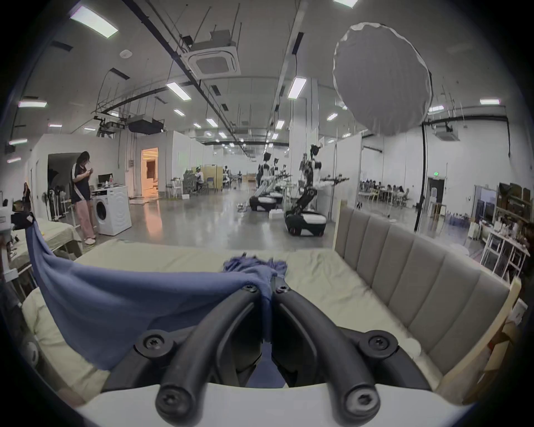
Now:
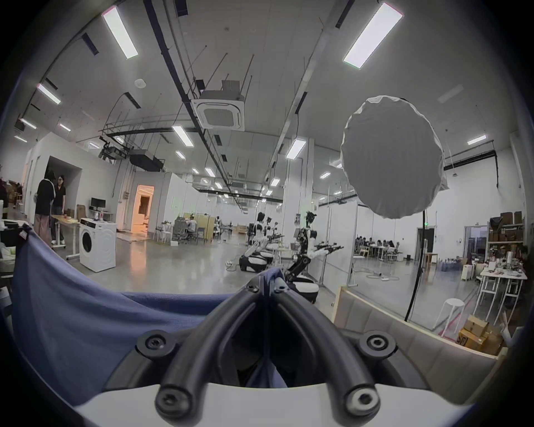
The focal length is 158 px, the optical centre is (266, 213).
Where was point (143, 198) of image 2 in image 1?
[148, 163]
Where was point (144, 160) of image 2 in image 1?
[143, 125]
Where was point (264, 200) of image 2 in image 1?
[270, 145]
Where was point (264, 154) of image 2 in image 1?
[266, 98]
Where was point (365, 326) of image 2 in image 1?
[365, 235]
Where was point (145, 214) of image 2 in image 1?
[154, 177]
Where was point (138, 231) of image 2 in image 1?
[149, 194]
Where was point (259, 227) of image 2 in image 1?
[266, 166]
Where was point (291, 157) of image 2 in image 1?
[293, 97]
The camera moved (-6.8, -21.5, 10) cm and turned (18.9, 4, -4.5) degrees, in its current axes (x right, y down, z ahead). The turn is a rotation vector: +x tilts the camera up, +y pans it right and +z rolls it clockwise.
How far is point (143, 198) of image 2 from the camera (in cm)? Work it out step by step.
In image 1: (148, 163)
Lens distortion: too large to triangulate
Estimated depth ≈ 631.0 cm
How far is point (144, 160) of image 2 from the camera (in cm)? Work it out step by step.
In image 1: (143, 125)
Lens distortion: too large to triangulate
Estimated depth ≈ 527.1 cm
